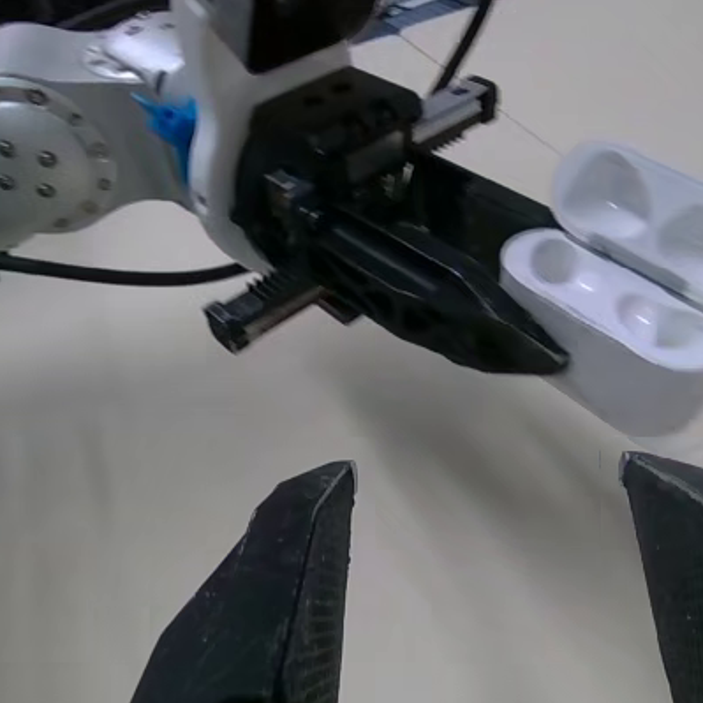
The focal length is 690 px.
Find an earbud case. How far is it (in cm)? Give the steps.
Location: (656, 249)
Edge pixels: (564, 389), (695, 180)
Size in pixels = √((695 − 564)² + (389 − 180)²) = 247 px
Physical size ≈ 5.0 cm
Depth = focal length × physical size ÷ size in pixels = 690 × 5.0 ÷ 247 = 14.0 cm
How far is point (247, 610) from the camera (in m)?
0.07
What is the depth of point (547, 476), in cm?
27.3
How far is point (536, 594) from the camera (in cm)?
23.9
